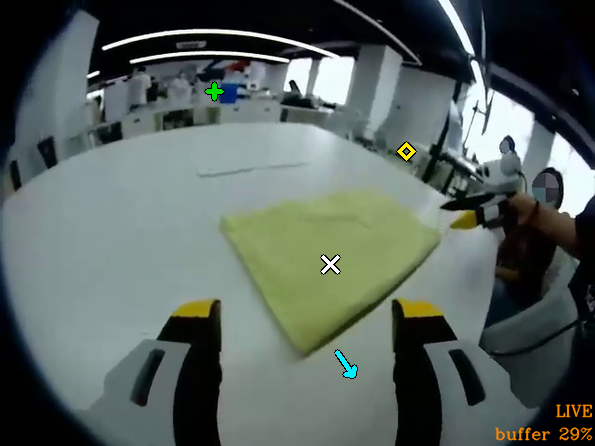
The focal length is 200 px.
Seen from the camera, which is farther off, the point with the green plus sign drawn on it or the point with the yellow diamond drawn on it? point with the yellow diamond drawn on it
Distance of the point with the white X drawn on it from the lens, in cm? 25.6
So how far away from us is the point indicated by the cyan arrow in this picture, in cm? 14.7
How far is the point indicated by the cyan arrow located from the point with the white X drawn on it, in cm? 14.2
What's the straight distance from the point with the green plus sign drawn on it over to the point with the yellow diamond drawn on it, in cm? 409.4
